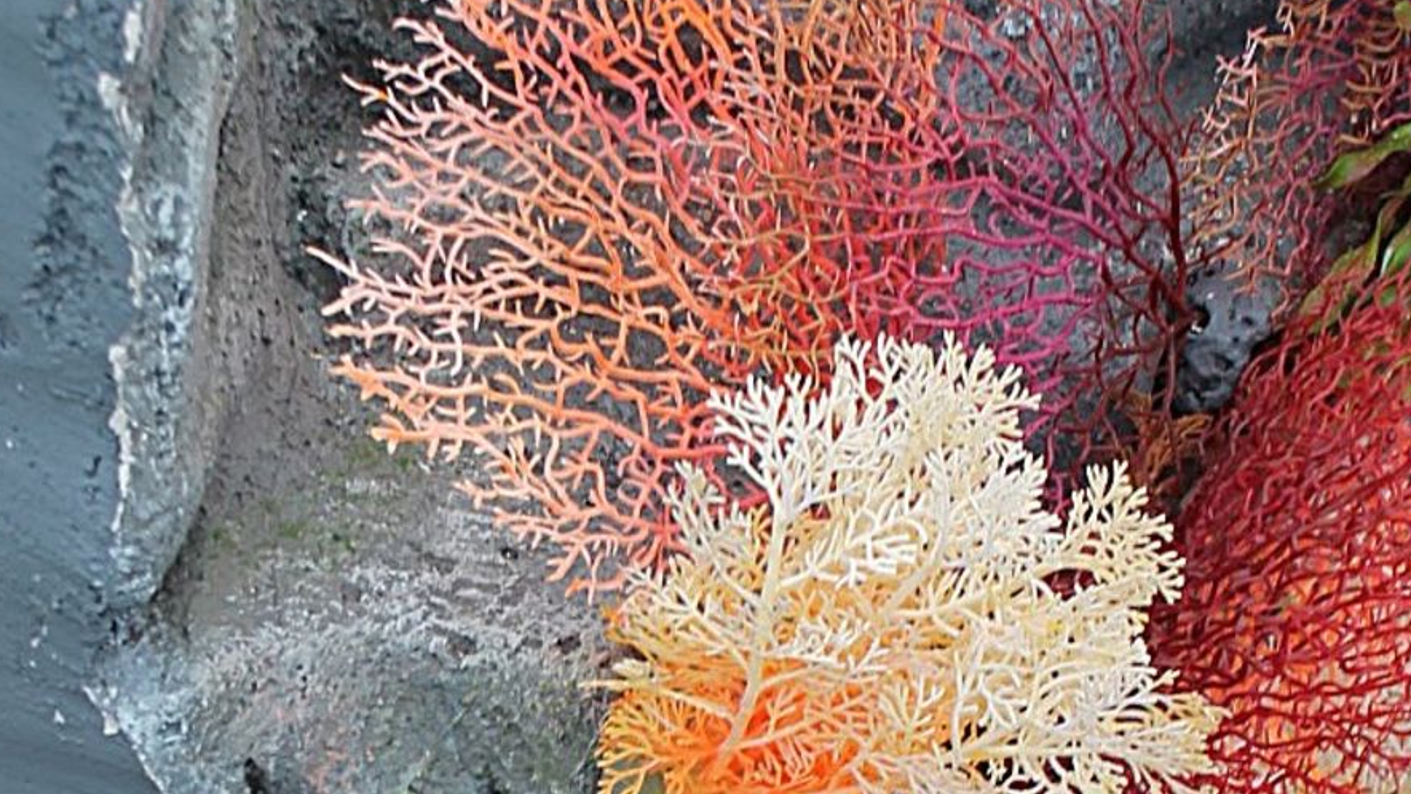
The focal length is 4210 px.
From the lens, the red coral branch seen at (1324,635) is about 1.28 metres away.
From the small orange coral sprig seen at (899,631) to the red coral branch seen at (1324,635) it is 0.18 metres.
